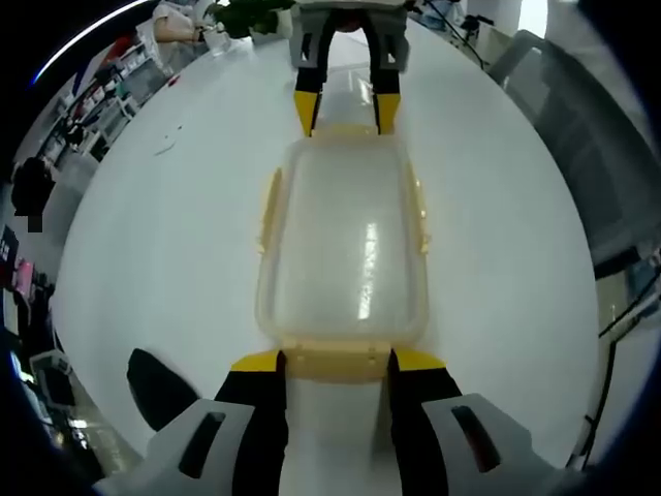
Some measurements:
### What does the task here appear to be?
Handling a clip-sided container with two grippers

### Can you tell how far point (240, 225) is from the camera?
Approximately 0.168 meters.

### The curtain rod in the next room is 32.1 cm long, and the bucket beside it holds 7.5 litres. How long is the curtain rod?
32.1 cm

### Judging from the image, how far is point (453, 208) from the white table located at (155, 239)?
Roughly 0.291 meters.

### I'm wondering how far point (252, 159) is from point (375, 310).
~0.181 meters

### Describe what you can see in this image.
A fisheye view looks down on a white table where a translucent container with yellow side clips sits between two grippers with yellow-tipped fingers, one at the near end and one at the far end. A dark oval object lies on the table at the lower left, and a grey mesh chair is on the right. Cluttered shelves and other items fill the background on the left.

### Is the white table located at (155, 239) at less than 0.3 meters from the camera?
Yes

